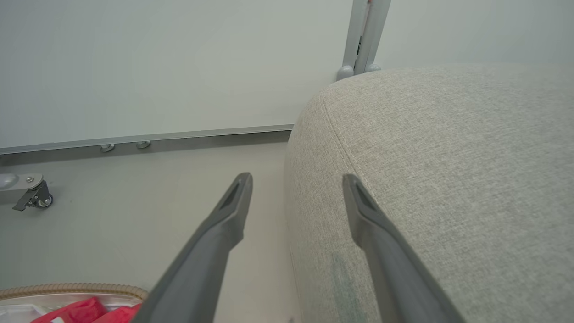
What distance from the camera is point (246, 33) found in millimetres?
456

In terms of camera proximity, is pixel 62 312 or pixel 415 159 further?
pixel 62 312

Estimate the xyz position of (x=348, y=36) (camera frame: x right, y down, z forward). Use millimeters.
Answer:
(137, -276, 489)

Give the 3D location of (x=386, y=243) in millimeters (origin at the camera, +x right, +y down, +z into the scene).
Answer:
(32, 26, 71)

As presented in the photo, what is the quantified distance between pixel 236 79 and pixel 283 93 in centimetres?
11.9

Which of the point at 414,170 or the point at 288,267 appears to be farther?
the point at 288,267

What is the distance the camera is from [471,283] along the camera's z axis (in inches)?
4.25

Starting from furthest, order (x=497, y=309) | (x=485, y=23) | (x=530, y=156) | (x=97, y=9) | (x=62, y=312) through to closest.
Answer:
(x=485, y=23), (x=97, y=9), (x=62, y=312), (x=530, y=156), (x=497, y=309)

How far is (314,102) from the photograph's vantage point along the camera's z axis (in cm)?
27.6

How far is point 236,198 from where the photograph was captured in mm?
90

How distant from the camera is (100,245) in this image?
0.463 meters

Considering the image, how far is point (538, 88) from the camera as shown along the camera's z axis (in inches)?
8.15

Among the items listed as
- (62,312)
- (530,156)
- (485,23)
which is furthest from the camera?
(485,23)

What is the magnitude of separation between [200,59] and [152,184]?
339mm

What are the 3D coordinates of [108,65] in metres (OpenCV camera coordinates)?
(-0.373, -0.202, 0.457)

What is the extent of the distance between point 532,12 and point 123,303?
3.277 feet

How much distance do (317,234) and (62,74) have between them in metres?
0.616

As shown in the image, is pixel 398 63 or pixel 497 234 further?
pixel 398 63

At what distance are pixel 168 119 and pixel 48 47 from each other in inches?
10.11

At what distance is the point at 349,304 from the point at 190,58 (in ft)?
1.699

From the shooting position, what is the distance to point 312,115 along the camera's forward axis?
0.857ft

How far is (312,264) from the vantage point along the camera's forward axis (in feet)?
0.637

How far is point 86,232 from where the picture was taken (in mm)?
482
